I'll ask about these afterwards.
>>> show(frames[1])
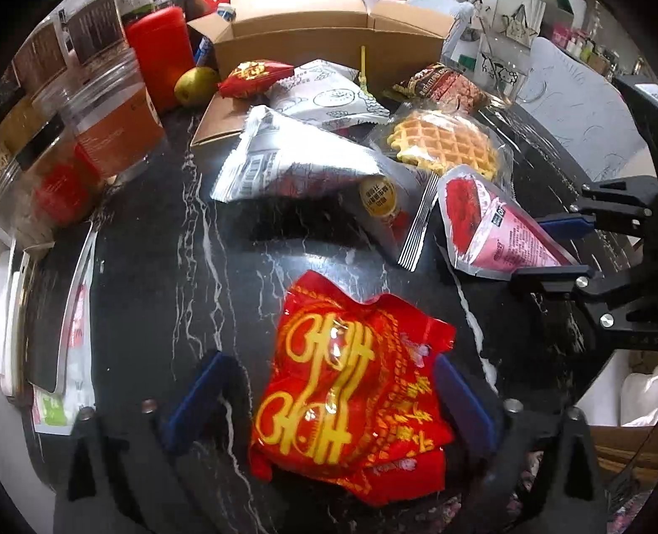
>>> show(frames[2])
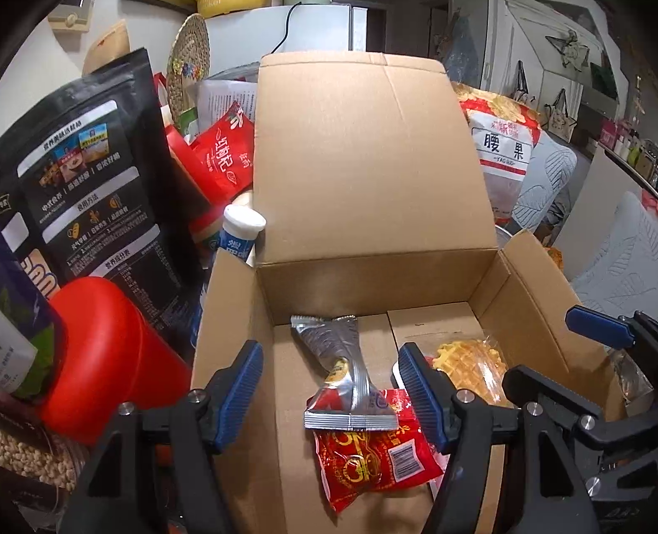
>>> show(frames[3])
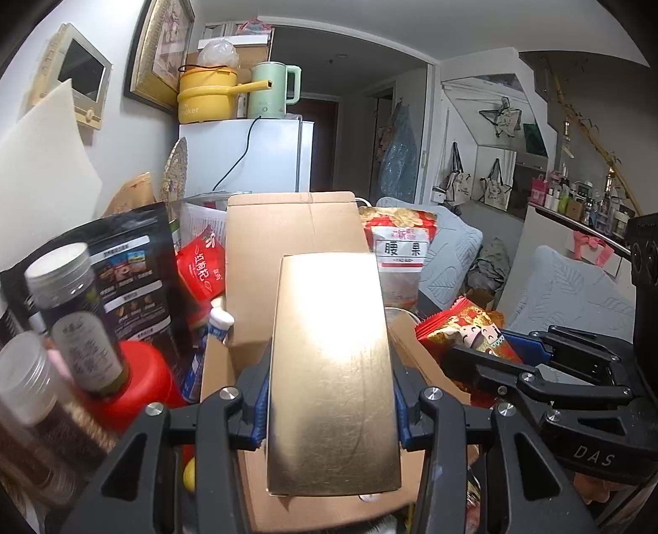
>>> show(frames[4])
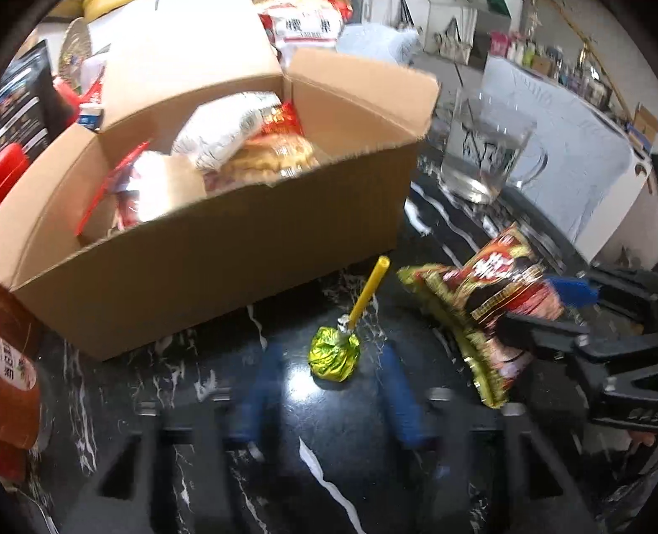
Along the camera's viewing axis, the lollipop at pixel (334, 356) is 0.107 m out.
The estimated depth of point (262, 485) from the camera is 0.087 m.
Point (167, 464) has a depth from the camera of 0.048 m.
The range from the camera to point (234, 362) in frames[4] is 0.127 m.
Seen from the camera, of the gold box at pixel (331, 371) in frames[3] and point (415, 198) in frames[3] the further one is point (415, 198) in frames[3].
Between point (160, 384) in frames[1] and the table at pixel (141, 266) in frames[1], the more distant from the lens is the table at pixel (141, 266) in frames[1].
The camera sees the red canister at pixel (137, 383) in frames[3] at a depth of 0.156 m.
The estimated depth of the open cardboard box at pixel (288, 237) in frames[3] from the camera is 0.392 m.
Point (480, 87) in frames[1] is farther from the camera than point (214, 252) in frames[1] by 0.121 m.
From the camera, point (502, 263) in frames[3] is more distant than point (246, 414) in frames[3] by 1.647 m.
